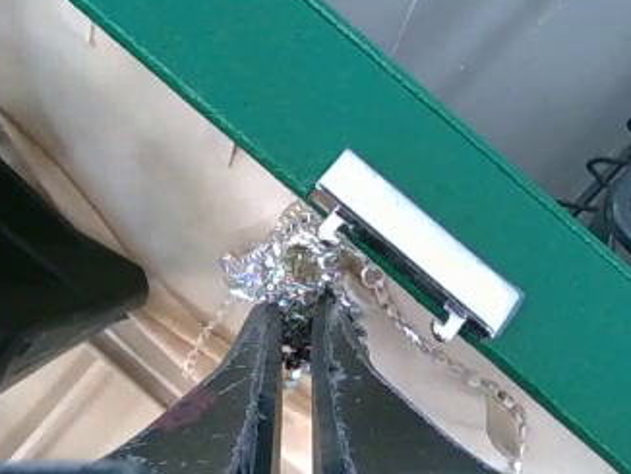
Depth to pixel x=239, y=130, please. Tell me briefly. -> The camera is 0.131 m from pixel x=239, y=130.
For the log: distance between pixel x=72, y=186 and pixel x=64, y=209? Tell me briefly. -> 0.008 m
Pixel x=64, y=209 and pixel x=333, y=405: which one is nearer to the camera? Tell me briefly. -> Pixel x=333, y=405 sits closer.
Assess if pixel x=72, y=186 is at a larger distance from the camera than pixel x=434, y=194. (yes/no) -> Yes.
